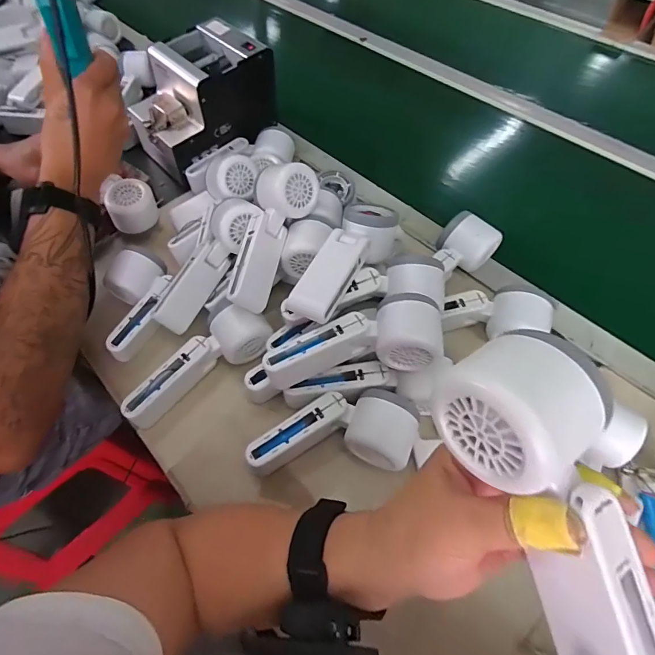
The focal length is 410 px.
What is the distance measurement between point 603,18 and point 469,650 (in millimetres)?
1034

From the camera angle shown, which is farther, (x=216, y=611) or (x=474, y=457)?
(x=216, y=611)

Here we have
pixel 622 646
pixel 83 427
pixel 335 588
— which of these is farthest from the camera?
pixel 83 427

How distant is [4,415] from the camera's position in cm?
30.0

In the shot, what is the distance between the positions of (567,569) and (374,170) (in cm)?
157.9

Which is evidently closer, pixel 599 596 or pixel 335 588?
pixel 599 596

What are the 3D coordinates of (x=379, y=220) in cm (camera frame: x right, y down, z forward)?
(5.2, -11.6, 43.7)

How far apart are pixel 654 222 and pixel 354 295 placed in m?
1.210

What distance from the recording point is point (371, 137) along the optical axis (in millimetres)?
1520

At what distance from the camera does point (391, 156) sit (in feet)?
5.143

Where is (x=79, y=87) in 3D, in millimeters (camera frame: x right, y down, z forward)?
(-226, -219, 331)

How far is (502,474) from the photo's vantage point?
7.87 inches

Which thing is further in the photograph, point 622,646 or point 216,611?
point 216,611

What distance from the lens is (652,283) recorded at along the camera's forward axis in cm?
121.3

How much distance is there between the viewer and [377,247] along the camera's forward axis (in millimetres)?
440

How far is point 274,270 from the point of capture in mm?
429

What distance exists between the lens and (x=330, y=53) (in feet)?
4.296

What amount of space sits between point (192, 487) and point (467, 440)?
0.947 feet

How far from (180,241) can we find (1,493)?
0.422 metres

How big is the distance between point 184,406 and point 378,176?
1411mm

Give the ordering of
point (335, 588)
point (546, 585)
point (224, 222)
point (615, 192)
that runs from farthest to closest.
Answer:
point (615, 192) > point (224, 222) > point (335, 588) > point (546, 585)

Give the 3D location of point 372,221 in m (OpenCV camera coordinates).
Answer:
(0.045, -0.115, 0.435)

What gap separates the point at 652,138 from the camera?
120.1 centimetres
